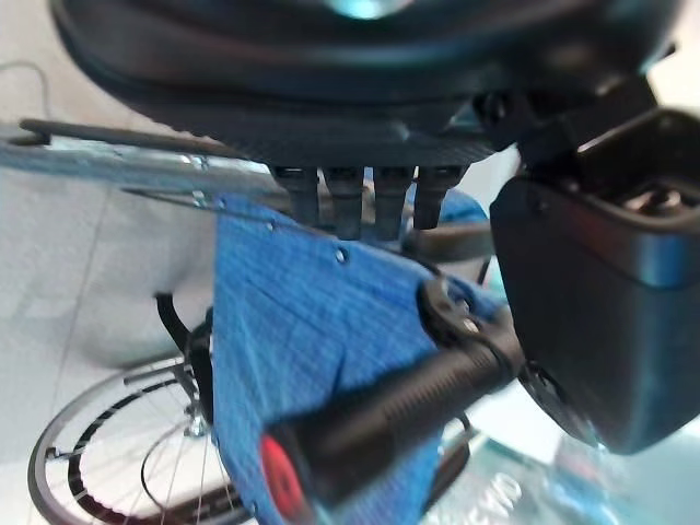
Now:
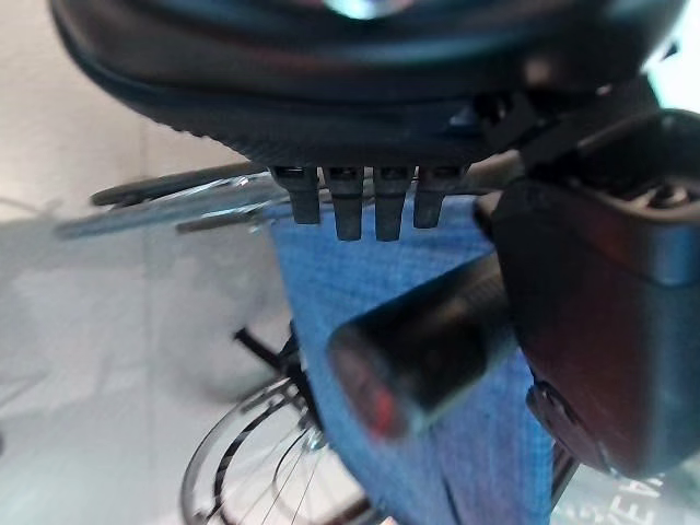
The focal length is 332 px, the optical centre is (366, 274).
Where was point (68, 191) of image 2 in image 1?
[19, 96]
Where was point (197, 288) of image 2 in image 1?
[129, 240]
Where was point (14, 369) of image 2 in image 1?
out of view
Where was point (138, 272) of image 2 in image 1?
[68, 205]
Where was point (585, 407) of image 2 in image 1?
on the gripper
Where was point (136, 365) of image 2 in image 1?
[31, 302]
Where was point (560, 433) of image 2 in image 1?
on the gripper
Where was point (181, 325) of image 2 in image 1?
[97, 274]
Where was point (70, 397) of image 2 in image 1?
out of view
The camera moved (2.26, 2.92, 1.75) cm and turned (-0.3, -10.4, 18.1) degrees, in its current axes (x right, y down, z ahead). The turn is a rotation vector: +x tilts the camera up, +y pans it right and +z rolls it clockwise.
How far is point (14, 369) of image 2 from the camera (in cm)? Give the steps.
In image 1: out of view, so can't triangulate
Depth by eye ~ 54.2 cm
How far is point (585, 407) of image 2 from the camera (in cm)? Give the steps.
In image 1: it moves with the camera, so can't triangulate
Depth by eye ~ 6.5 cm
